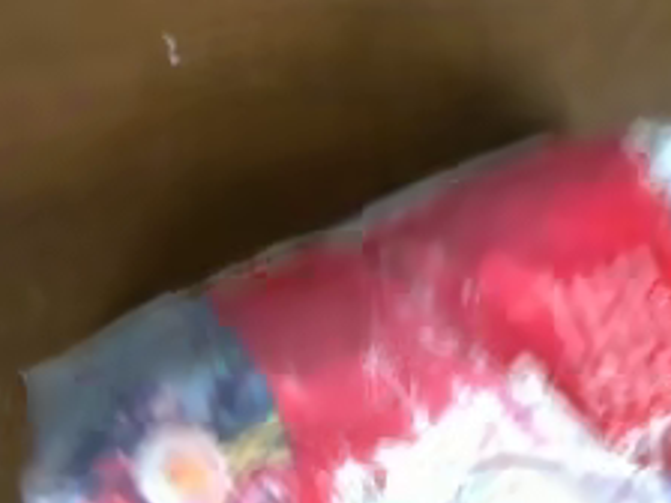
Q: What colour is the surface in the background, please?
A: Brown.
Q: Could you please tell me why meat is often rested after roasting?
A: Resting lets the juices settle back through the meat, so less is lost when it is carved.
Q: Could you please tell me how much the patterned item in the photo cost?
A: I'm sorry, but I can't tell its price from the photo.
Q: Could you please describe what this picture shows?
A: It is a blurry close-up of a colourful, shiny-looking item, mostly red and white with a dark bluish patterned area at the left, lying on a brown surface.
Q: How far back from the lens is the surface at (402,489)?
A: 159 mm.
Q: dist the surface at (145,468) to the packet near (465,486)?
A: 50 mm.
